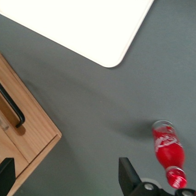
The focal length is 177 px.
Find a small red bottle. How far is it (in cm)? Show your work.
Location: (167, 148)
Opposite edges: (158, 160), (183, 148)
Size in pixels = √((183 − 158)² + (160 − 148)²) = 28 px
Physical size ≈ 5.3 cm
Distance from the camera = focal length × physical size / size in pixels = 177 × 5.3 / 28 = 33.5 cm
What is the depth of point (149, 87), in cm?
43.1
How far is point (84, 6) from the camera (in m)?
0.420
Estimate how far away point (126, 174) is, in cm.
11.2
